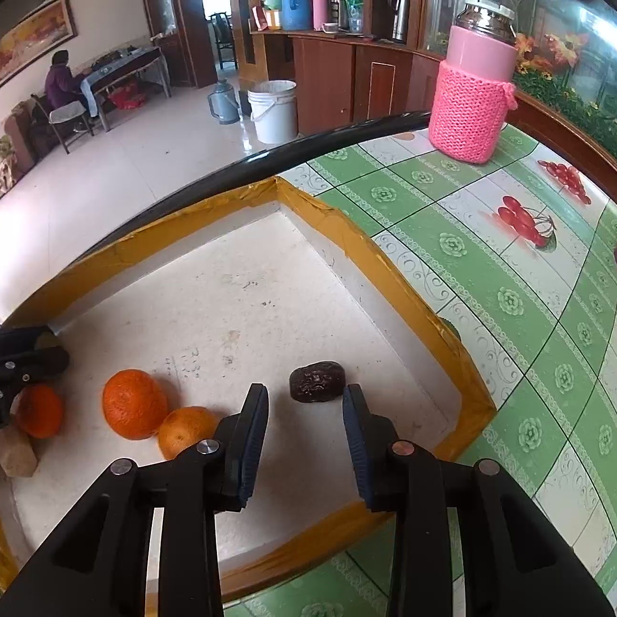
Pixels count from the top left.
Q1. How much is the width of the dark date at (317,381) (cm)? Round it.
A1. 2 cm

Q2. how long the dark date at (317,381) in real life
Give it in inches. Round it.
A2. 1 in

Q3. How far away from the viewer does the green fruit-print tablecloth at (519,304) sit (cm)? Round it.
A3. 16 cm

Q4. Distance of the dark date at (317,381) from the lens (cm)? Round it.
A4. 13 cm

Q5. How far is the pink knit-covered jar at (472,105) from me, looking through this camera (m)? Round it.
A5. 0.18 m

